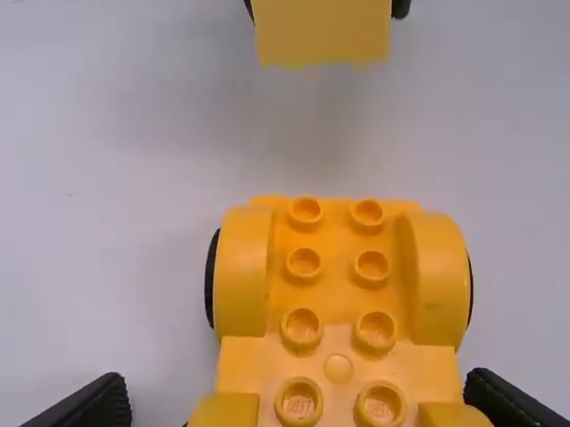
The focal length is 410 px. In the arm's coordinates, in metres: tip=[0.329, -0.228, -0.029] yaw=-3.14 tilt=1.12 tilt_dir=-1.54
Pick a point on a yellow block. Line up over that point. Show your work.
Yellow block: pixel (305, 24)
Going straight down, the gripper lands at: (296, 393)
Offset right in the image ≈ 0.005 m
Offset up in the image ≈ 0.064 m
Image right, in the arm's axes = (cos(yaw), sin(yaw)) = (cos(-3.14), sin(-3.14)) = (-1.000, -0.002)
Image up, in the arm's axes = (-sin(yaw), cos(yaw)) = (0.002, -1.000)
Move = offset right × image right + offset up × image up = 0.005 × (-1.000, -0.002) + 0.064 × (0.002, -1.000) = (-0.005, -0.064) m
Target = tip + move = (0.329, -0.228) + (-0.005, -0.064) = (0.324, -0.292) m
Distance to move = √((-0.005)² + (-0.064)²) = 0.064 m
Already lined up (within 0.02 m)? 0.064 ≥ 0.02, so no
